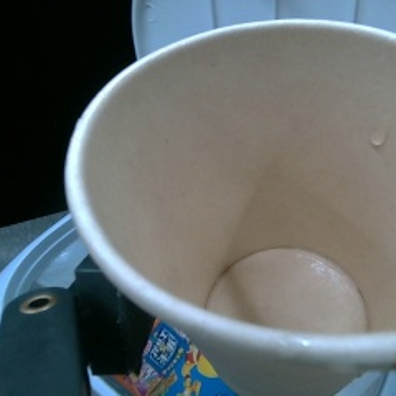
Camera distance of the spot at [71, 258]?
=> 213 mm
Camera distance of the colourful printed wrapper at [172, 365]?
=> 233 mm
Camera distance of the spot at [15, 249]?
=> 1544 mm
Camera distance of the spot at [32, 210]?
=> 1536 mm
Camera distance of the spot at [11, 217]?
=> 1531 mm
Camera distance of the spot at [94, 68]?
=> 1244 mm
